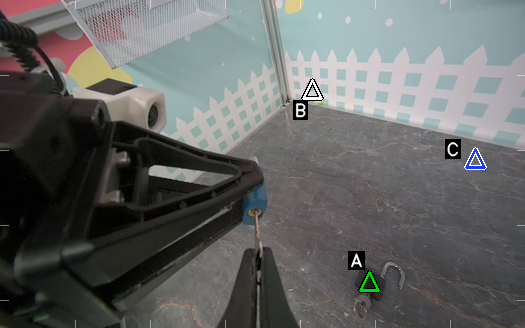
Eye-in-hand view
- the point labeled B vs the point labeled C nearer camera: The point labeled C.
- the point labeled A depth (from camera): 27 cm.
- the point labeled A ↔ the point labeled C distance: 32 cm.
